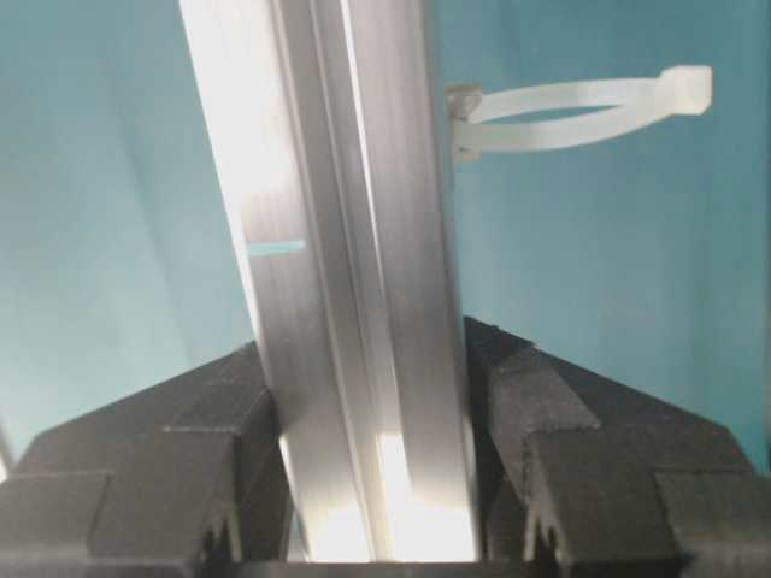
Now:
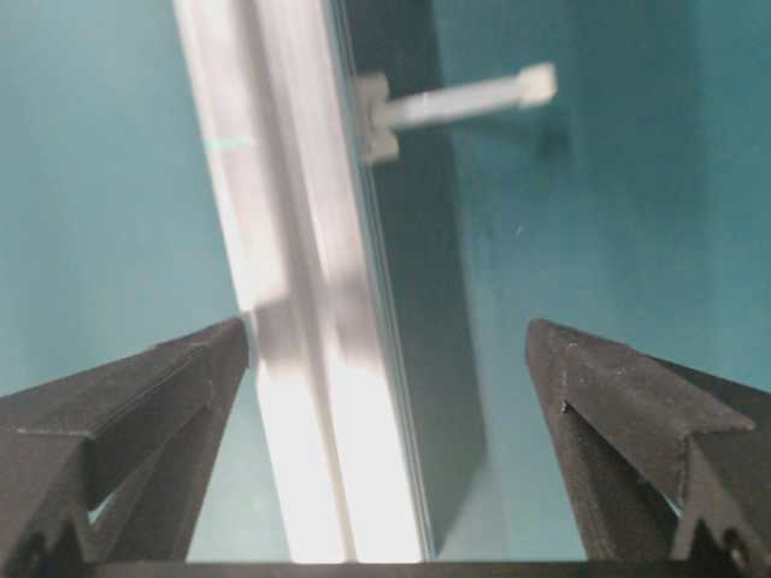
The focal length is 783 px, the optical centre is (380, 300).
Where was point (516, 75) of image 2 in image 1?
out of view
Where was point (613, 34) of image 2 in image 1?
out of view
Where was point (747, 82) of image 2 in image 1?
out of view
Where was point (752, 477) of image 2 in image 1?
on the gripper
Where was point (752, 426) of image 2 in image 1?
on the gripper
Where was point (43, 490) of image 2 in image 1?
on the gripper
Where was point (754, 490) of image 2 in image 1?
on the gripper
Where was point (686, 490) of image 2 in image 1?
on the gripper
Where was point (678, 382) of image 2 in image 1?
on the gripper
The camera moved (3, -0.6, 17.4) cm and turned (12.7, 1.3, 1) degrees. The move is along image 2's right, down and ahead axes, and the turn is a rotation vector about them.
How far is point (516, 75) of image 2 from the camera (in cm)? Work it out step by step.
Match in image 1: out of view, so can't triangulate
Depth ≈ 21.3 cm
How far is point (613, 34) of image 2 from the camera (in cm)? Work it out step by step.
Match in image 1: out of view, so can't triangulate
Depth ≈ 20.9 cm
